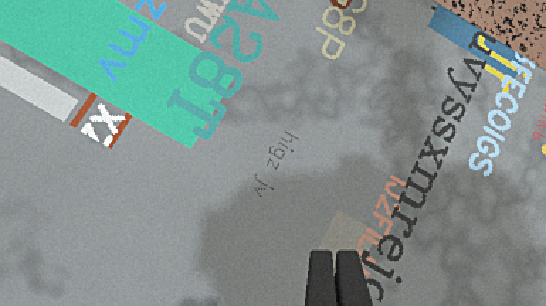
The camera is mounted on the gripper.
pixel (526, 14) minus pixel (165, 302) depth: 32.7 in.
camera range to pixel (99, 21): 8.8 in.
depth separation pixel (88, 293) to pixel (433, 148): 1.4 in.
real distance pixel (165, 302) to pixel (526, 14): 37.8 in.
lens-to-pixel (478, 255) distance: 9.2 in.
